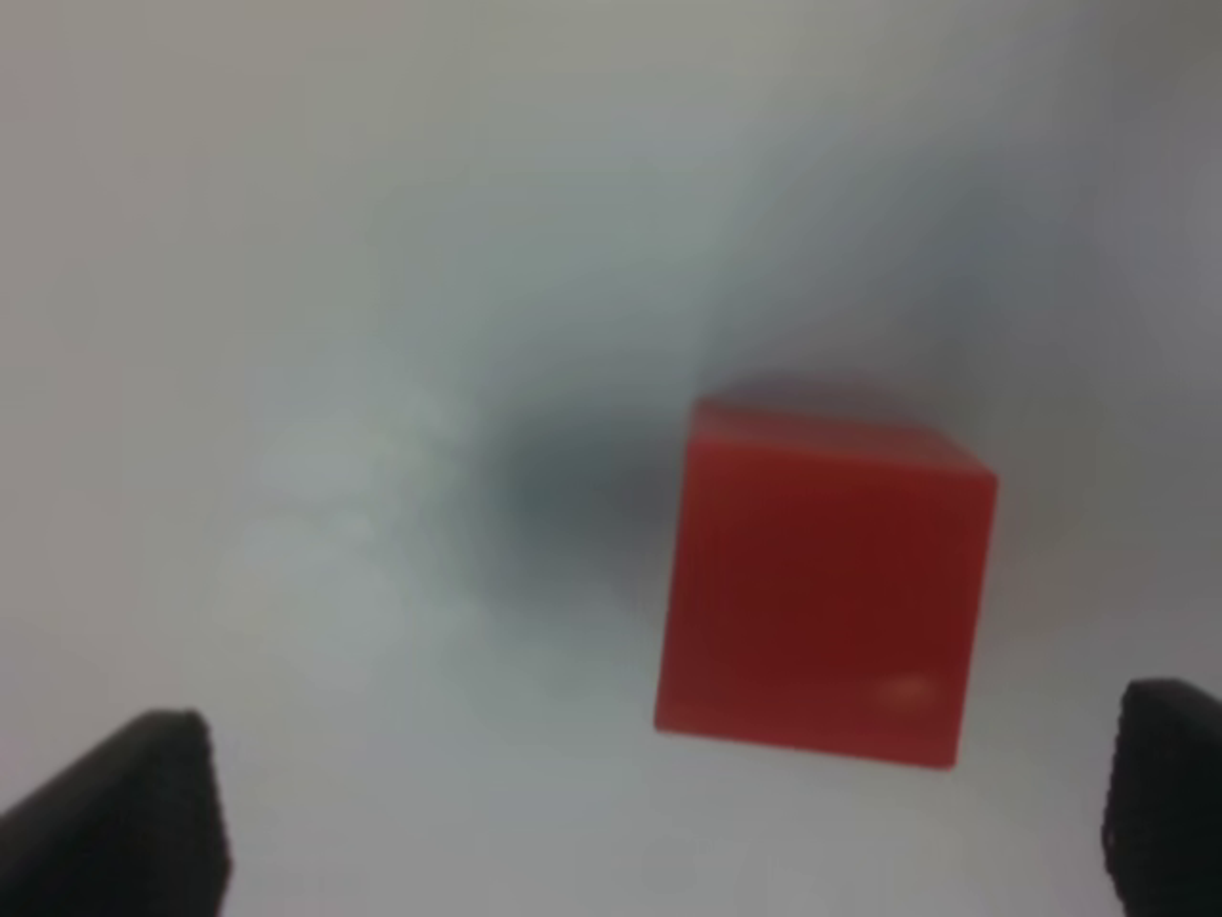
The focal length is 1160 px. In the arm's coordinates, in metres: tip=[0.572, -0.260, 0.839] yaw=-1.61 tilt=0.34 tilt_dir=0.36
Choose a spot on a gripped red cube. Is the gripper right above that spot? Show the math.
Gripped red cube: at (829, 558)
Spot straight below the gripper: (656, 680)
Gap right in the picture ≈ 0.020 m
Gap up in the picture ≈ 0.017 m
Picture right, in the arm's axes = (cos(yaw), sin(yaw)) = (cos(-1.61), sin(-1.61)) = (-0.039, -0.999)
Picture up, in the arm's axes = (-sin(yaw), cos(yaw)) = (0.999, -0.039)
Move = gap right * picture right + gap up * picture up = 0.020 * (-0.039, -0.999) + 0.017 * (0.999, -0.039) = (0.016, -0.021) m
Target = tip + move = (0.572, -0.260) + (0.016, -0.021) = (0.588, -0.281) m
Length of the move = sqrt(0.016^2 + (-0.021)^2) = 0.026 m
Lined up (within 0.02 m)? 0.026 >= 0.02, so no
